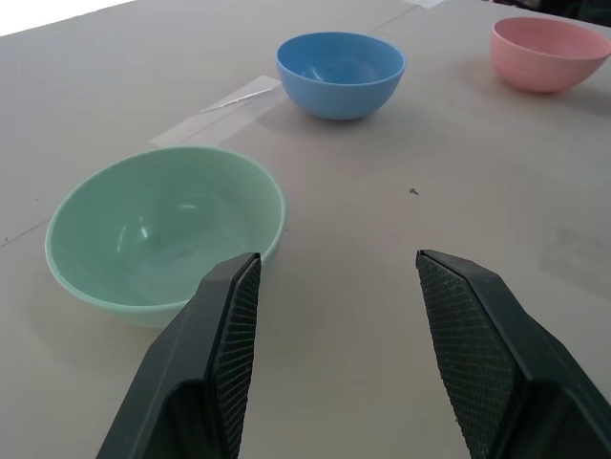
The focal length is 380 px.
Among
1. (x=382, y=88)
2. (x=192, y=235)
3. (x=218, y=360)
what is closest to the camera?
(x=218, y=360)

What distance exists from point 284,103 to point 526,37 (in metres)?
0.34

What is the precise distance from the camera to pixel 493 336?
0.06m

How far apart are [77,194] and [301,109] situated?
25.5 centimetres

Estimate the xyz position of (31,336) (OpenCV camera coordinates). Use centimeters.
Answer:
(-17.0, 6.5, 22.8)

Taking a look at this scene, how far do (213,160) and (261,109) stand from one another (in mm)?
168

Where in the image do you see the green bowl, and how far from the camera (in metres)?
(164, 233), 0.277 metres

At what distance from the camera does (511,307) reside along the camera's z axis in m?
0.07

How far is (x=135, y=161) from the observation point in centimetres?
26.8

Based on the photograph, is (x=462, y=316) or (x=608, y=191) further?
(x=608, y=191)

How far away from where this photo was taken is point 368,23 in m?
0.62

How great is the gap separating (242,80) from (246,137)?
0.12 meters

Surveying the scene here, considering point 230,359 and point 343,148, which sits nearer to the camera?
point 230,359

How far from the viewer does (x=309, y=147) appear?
1.215 ft

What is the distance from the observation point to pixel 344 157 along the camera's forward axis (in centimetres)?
35.8

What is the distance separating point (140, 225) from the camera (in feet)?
0.89

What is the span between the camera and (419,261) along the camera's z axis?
10.3 cm

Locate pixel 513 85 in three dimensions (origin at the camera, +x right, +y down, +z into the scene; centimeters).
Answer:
(25.5, -17.9, 45.7)
